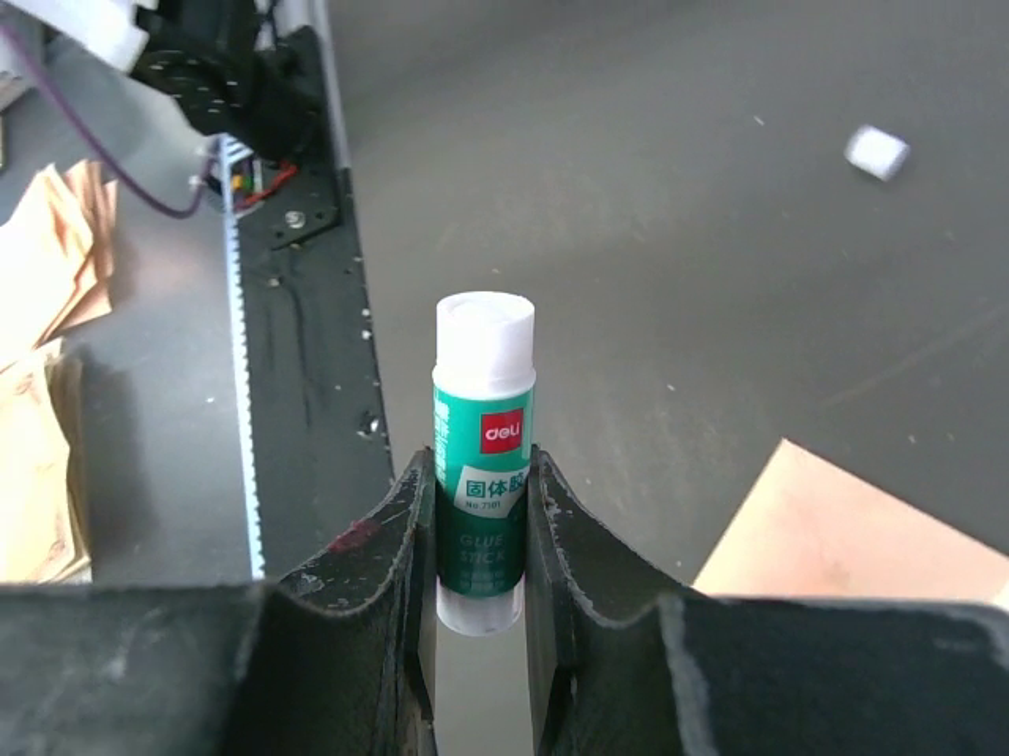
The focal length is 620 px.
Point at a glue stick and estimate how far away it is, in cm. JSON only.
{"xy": [484, 377], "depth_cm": 10.8}
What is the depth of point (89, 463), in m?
0.53
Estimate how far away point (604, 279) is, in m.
0.39
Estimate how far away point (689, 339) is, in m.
0.36
